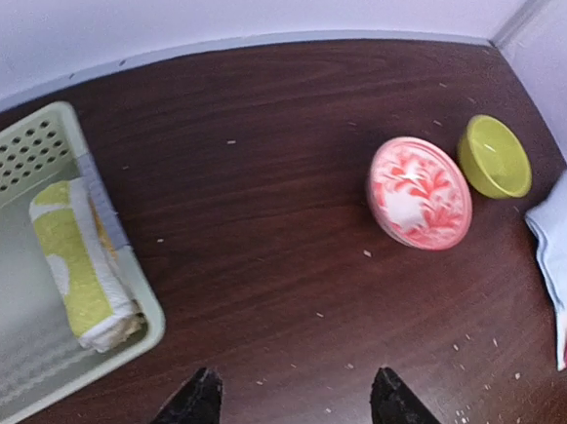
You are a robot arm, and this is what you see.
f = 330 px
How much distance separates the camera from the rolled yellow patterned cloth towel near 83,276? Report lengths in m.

0.211

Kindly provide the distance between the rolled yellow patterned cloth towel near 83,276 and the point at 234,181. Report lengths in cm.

16.9

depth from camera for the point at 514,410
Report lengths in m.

0.291

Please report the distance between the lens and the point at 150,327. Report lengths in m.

0.188

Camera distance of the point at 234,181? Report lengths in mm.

323

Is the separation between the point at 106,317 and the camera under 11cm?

No

